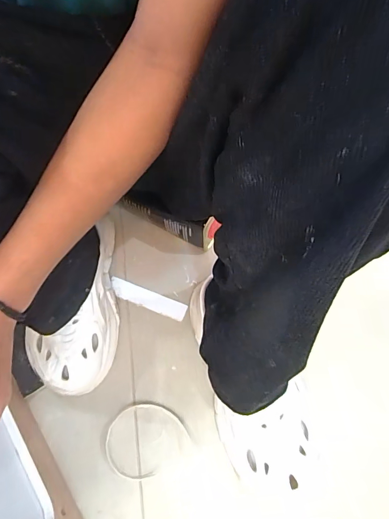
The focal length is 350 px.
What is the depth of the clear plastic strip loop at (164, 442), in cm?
42.2
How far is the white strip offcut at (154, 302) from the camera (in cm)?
51.1
